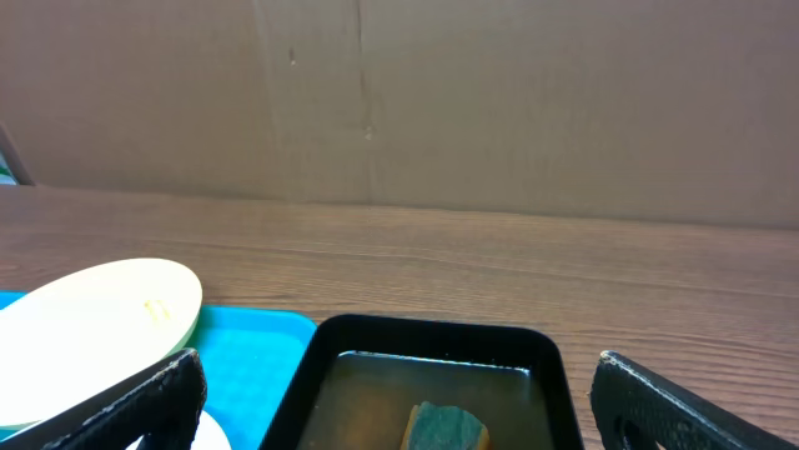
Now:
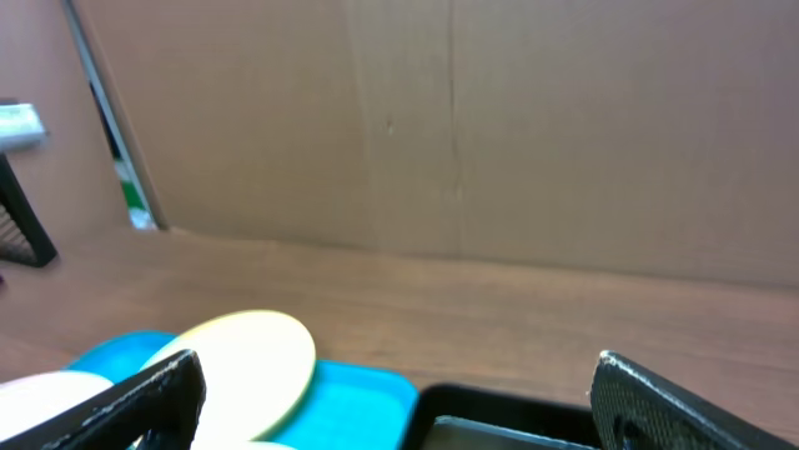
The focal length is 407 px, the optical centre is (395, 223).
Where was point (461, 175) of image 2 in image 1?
[370, 114]
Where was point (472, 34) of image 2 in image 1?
out of view
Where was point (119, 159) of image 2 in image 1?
out of view
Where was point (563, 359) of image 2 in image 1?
[470, 290]
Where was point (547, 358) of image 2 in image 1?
[454, 290]
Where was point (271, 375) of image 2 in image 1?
[151, 325]
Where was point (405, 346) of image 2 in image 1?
[309, 288]
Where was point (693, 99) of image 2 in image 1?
[593, 36]
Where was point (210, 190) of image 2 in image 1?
[82, 134]
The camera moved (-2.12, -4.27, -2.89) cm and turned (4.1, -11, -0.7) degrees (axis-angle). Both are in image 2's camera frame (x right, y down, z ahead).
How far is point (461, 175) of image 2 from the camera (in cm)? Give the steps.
In image 1: (370, 114)
Lens distortion: small
Corrected for the turn = (370, 114) rotated by (-4.1, 11, 0.7) degrees = (449, 144)
Shift in y = 144 - 175 = -31 px
Pixels from centre = 144 - 223 = -79 px
Depth = (focal length * move down - pixels from centre * move ahead) / shift = (407 * (-4.27) - (-79) * (-2.89)) / (-31) = (-1737.89 - 228.31) / (-31) = -1966.2 / (-31) = 63.4 cm
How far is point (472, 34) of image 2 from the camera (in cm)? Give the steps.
In image 1: out of view, so can't triangulate
Estimated depth ≈ 54.3 cm
